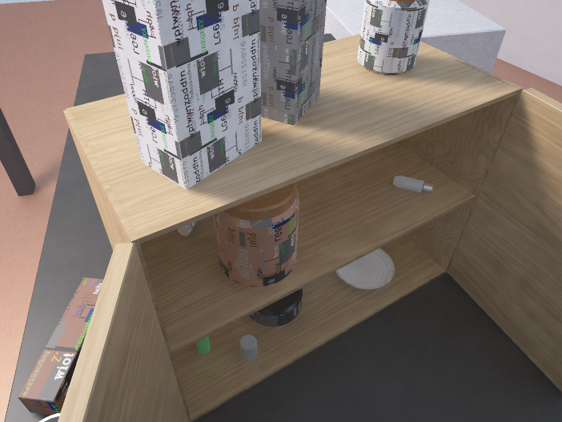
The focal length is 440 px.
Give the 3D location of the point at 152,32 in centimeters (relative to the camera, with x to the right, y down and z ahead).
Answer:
(-8.2, -11.3, 27.7)

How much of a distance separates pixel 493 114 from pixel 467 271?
24.8 centimetres

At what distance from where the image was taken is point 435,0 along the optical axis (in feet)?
4.979

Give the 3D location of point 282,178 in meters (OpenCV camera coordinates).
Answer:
(0.001, -0.028, 0.374)

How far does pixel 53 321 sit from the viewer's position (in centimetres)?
63.7

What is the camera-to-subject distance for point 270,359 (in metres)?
0.594

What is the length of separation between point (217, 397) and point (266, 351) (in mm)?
88

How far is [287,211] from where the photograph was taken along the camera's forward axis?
43.0 centimetres

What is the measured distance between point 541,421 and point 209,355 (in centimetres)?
42.1

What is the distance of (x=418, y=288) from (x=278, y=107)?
1.329 feet

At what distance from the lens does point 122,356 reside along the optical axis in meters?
0.287

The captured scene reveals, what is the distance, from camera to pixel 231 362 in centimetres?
58.9

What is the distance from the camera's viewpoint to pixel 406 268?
2.338 ft

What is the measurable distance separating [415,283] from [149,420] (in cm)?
46.5

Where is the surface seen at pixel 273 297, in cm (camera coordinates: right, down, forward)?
(-0.8, 9.3, 47.5)

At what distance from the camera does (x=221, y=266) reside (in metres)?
0.490

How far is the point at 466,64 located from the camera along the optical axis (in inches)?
21.33

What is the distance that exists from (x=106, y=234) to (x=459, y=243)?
0.582 m
